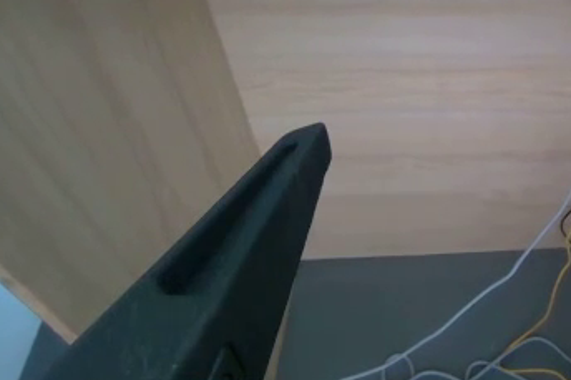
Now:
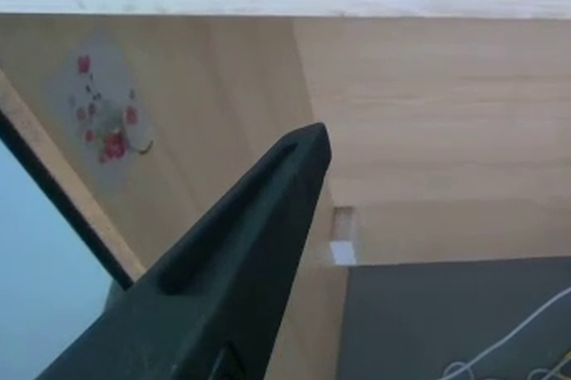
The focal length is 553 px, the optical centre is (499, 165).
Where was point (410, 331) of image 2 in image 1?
[353, 321]
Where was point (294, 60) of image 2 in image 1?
[213, 50]
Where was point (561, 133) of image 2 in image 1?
[494, 125]
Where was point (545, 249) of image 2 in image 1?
[493, 243]
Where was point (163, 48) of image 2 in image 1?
[9, 27]
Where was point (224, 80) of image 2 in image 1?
[105, 63]
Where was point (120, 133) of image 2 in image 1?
out of view
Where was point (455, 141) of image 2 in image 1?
[388, 133]
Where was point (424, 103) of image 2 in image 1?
[351, 95]
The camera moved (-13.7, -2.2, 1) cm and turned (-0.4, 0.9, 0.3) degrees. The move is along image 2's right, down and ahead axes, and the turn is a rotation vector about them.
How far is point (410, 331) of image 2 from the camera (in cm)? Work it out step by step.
In image 1: (353, 321)
Lens distortion: small
Corrected for the turn = (353, 321) rotated by (0.4, -0.9, -0.3) degrees = (345, 318)
Disparity in x = 345 - 410 = -65 px
Pixels from centre = 345 - 499 = -154 px
Depth = (focal length * move right - pixels from centre * move ahead) / disparity = (553 * (-13.7) - (-154) * 1) / (-65) = (-7576.1 - (-154)) / (-65) = -7422.1 / (-65) = 114.2 cm
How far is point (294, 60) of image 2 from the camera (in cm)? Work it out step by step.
In image 1: (213, 50)
Lens distortion: small
Corrected for the turn = (213, 50) rotated by (0.4, -0.9, -0.3) degrees = (201, 47)
Disparity in x = 201 - 294 = -93 px
Pixels from centre = 201 - 499 = -298 px
Depth = (focal length * move right - pixels from centre * move ahead) / disparity = (553 * (-13.7) - (-298) * 1) / (-93) = (-7576.1 - (-298)) / (-93) = -7278.1 / (-93) = 78.3 cm
